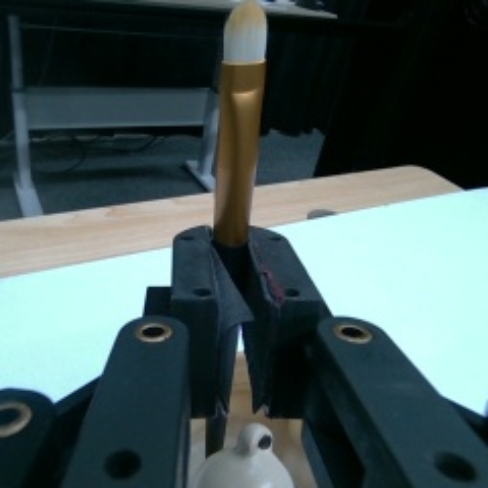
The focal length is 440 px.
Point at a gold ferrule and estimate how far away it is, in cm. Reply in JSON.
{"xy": [240, 82], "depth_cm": 8.8}
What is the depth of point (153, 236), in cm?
39.4
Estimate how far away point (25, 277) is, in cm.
30.4
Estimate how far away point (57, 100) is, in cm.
152.8
